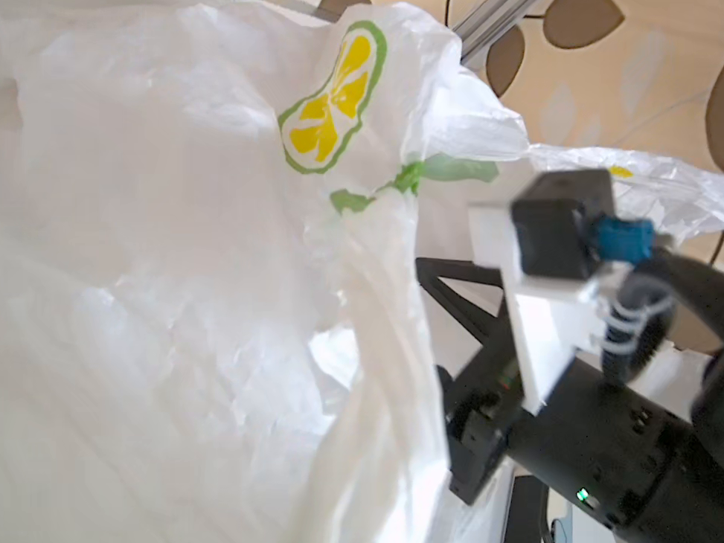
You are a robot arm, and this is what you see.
1. Determine whether the surface at <582, 51> is located at a distance greater than 800 mm from the camera.
nope
2. Taking the surface at <641, 526> as the closer one, how much farther is the surface at <655, 64>?
381 mm
3. The surface at <504, 76> — depth?
716 mm
4. How far do you reckon the surface at <582, 51> is from the surface at <708, 521>?
580 mm
